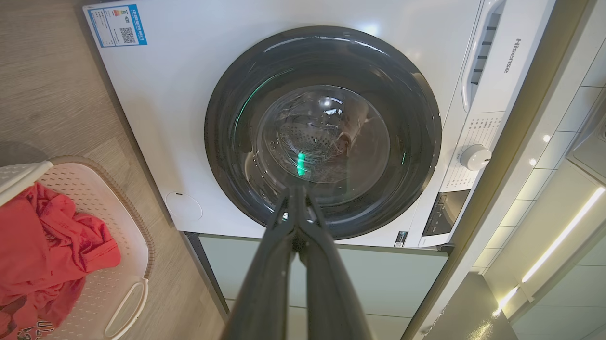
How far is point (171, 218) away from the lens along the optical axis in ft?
2.49

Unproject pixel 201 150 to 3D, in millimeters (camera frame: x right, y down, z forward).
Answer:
(-236, -46, 546)

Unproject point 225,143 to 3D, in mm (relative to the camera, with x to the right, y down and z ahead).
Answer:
(-162, -56, 492)

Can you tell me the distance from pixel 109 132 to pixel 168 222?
13.32 inches

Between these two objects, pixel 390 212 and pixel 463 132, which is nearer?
pixel 463 132

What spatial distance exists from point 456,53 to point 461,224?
0.45m

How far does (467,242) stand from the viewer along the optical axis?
0.61 m

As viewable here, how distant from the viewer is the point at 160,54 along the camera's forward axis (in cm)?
43.6

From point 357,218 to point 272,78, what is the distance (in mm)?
368

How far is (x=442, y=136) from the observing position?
0.45m

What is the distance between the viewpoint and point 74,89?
0.43 m

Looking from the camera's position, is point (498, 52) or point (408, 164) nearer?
point (498, 52)

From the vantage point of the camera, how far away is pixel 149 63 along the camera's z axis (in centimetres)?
45.0

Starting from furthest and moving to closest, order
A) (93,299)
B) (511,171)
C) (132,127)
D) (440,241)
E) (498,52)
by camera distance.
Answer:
1. (440,241)
2. (132,127)
3. (511,171)
4. (93,299)
5. (498,52)

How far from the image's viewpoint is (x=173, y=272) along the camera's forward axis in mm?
783

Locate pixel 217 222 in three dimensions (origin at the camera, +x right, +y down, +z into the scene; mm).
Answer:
(-248, 153, 689)

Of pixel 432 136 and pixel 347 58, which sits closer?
pixel 347 58

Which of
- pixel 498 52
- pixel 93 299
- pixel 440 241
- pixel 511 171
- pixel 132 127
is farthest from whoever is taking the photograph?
pixel 440 241

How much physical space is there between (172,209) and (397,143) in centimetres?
63.7

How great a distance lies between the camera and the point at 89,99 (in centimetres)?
46.8

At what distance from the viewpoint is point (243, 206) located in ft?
1.89

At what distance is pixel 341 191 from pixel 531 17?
449mm

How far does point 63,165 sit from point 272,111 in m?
0.35
